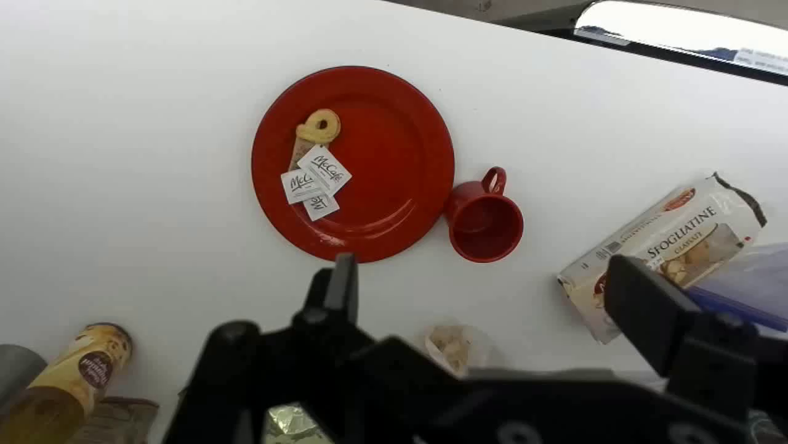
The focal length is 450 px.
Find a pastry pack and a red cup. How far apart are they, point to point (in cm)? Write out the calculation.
Pastry pack: at (671, 247), depth ≈ 57.8 cm
Red cup: at (487, 228), depth ≈ 63.2 cm
Offset in the image plane ≈ 22.5 cm
Depth offset = 63.2 - 57.8 = 5.4 cm
Distance = sqrt(offset in the image plane^2 + depth offset^2) = sqrt(22.5^2 + 5.4^2) = 23.1 cm
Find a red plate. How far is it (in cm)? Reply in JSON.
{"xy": [387, 155], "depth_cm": 59.8}
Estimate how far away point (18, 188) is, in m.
0.587
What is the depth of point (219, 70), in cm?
55.2
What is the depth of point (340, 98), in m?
0.564
